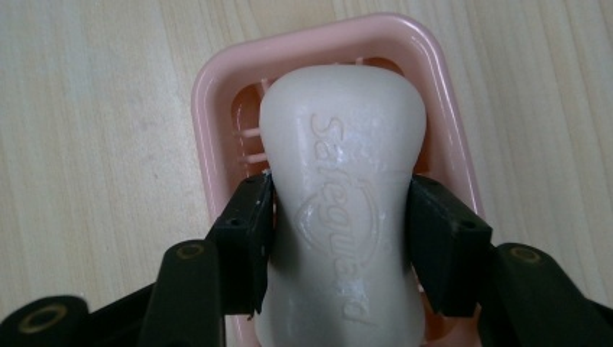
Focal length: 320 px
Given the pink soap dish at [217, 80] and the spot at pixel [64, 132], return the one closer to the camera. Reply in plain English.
The pink soap dish at [217, 80], it seems.
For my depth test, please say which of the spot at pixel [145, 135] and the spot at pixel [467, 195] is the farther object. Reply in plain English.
The spot at pixel [145, 135] sits farther back.
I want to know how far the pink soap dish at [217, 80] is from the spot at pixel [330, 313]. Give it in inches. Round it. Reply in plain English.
Somewhere around 3 inches.
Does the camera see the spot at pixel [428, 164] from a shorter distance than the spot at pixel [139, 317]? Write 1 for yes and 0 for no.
0
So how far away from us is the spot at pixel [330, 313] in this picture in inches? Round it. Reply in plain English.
It's roughly 3 inches from the lens.
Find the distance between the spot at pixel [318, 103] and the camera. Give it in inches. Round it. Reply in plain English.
It's 3 inches away.
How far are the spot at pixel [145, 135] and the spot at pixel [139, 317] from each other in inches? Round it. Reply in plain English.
4 inches
